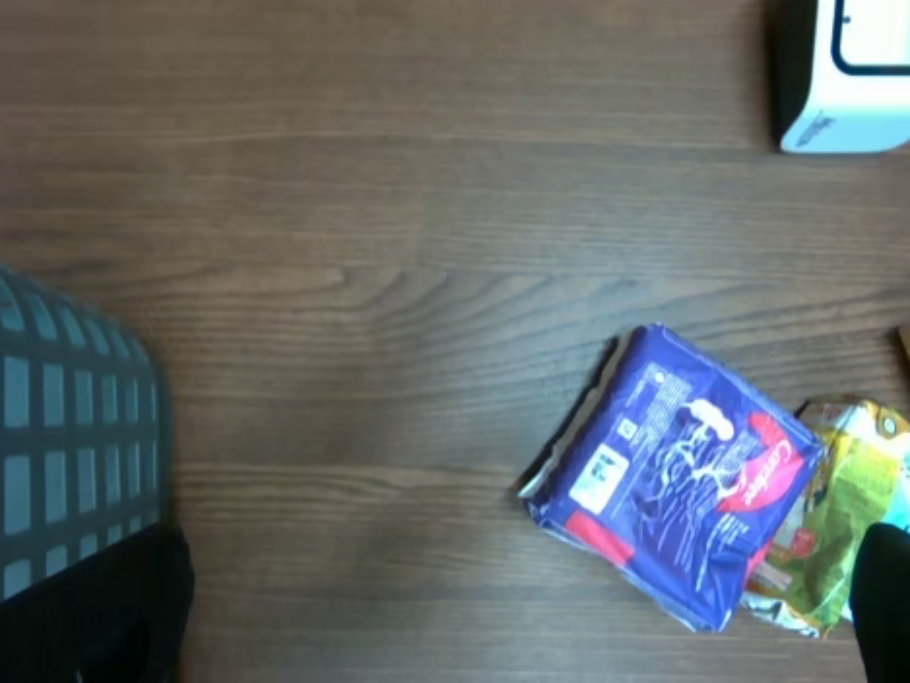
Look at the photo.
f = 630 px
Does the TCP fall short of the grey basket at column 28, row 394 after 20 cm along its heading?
No
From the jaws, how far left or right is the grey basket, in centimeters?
left: 17.9
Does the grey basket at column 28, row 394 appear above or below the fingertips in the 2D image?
Above
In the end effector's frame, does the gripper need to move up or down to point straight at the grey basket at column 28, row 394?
down
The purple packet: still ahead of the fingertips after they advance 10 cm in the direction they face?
Yes
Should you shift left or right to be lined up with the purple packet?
right
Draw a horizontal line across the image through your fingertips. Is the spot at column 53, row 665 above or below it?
Below
